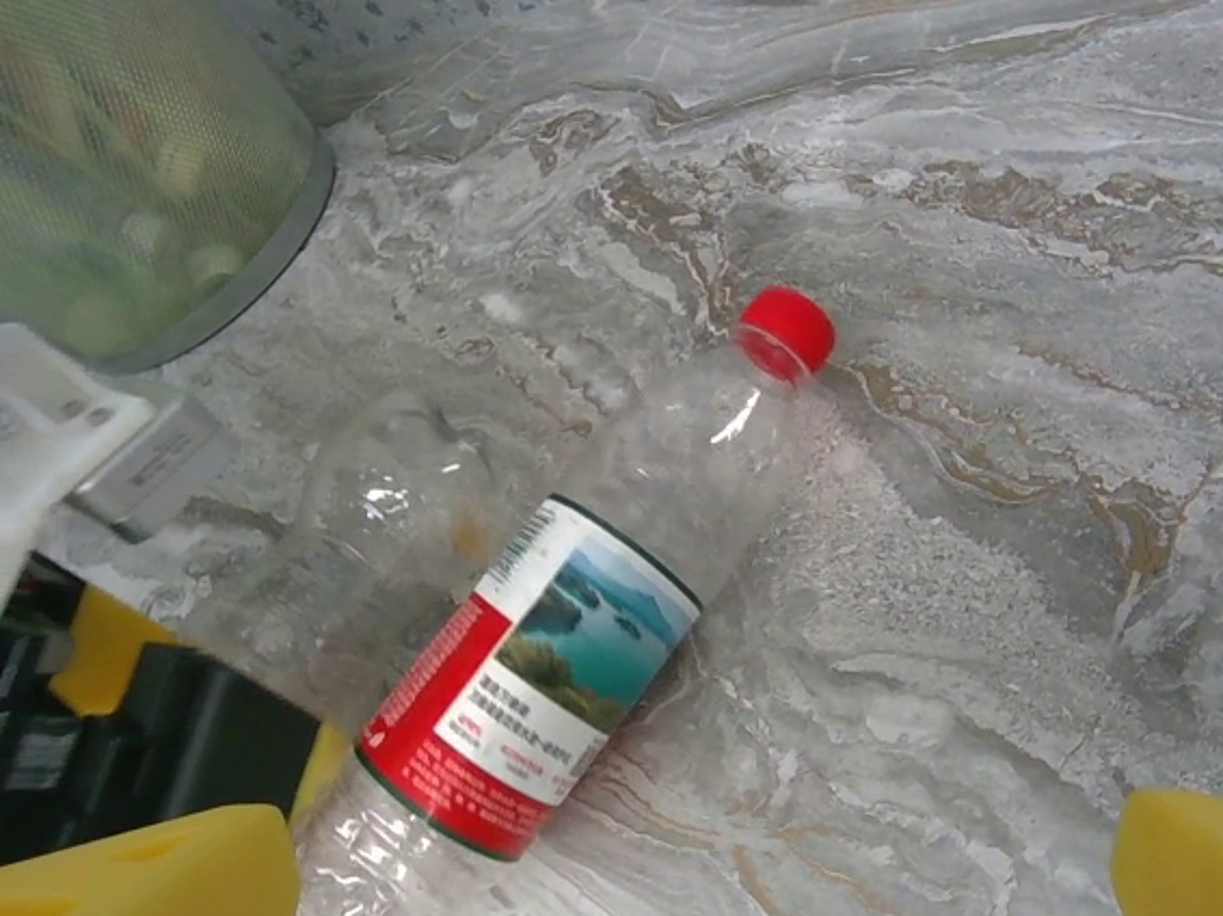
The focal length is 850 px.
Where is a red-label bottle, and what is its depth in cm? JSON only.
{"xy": [567, 659], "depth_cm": 23.0}
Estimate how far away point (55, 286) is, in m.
0.450
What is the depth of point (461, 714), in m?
0.224
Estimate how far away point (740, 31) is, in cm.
44.2
